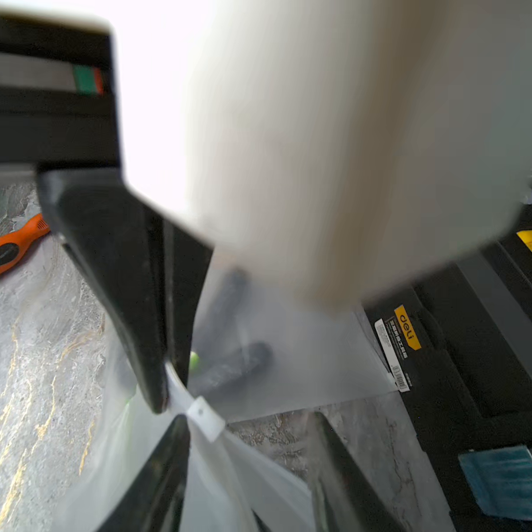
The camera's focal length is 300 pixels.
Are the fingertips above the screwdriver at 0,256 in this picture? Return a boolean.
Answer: False.
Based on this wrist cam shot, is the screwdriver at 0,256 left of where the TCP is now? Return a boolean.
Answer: True
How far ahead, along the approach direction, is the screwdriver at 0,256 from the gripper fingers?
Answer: About 10.0 in, forward only.
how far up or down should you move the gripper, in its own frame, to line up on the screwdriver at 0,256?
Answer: It's 2.6 in down.
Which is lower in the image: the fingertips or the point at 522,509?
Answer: In the image, the point at 522,509 appears lower than the fingertips.
